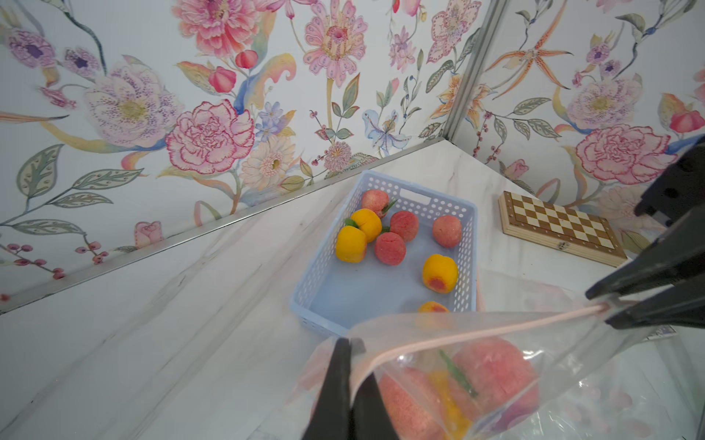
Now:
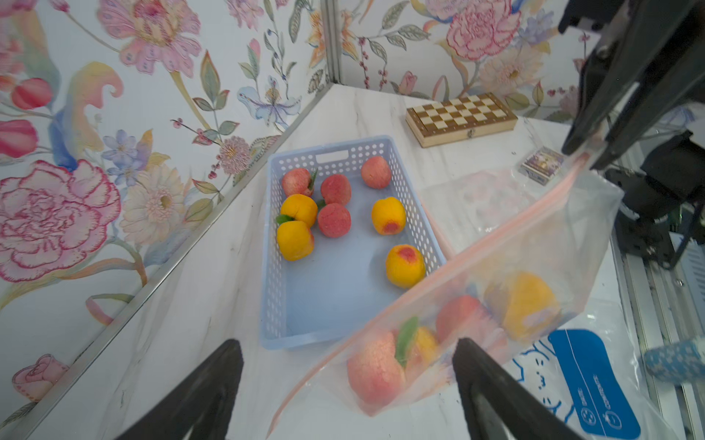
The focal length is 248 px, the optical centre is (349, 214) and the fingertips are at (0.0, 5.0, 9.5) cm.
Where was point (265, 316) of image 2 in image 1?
[301, 285]
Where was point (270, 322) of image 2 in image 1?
[302, 292]
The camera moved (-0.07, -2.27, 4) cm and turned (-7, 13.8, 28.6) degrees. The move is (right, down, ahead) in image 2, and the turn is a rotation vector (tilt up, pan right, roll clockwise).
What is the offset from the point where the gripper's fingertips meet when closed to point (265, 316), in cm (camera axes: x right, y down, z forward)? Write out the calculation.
Same point in image 1: (301, 285)
Lens distortion: small, but non-square pixels can throw off triangulation
Depth ≈ 31.2 cm
Right of the camera ≈ -10.5 cm
Down from the camera ≈ 12.0 cm
From the fingertips = (right, down, depth) − fingertips = (-10.5, 12.0, 31.2) − (0.0, 5.0, 9.5) = (-10.5, 7.0, 21.7) cm
Is that point where the fingertips would close? no
